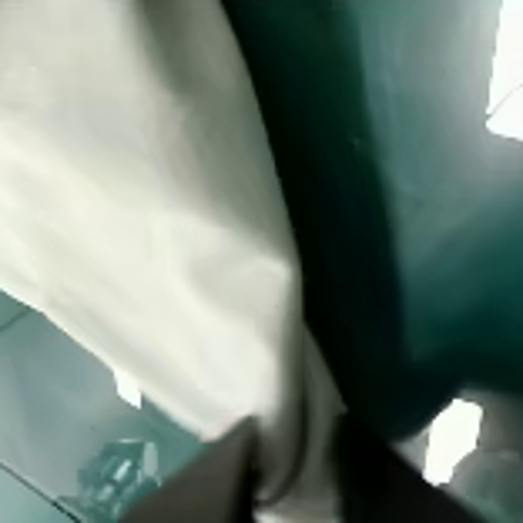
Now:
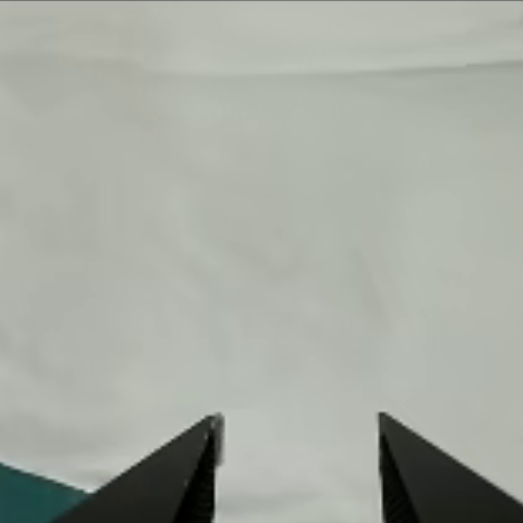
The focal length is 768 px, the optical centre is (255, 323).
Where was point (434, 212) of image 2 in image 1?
out of view
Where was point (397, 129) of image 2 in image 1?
out of view
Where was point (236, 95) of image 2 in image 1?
out of view
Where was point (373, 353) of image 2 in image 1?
out of view
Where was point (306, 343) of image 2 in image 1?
out of view
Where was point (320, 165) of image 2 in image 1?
out of view
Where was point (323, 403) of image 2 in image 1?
out of view
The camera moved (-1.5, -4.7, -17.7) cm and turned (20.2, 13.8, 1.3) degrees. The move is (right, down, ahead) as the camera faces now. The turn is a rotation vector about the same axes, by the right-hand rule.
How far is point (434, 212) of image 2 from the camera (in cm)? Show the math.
Same point in image 1: out of view, so can't triangulate
Depth by eye ~ 26.5 cm
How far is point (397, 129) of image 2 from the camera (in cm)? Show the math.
Same point in image 1: out of view, so can't triangulate
Depth by eye ~ 26.4 cm
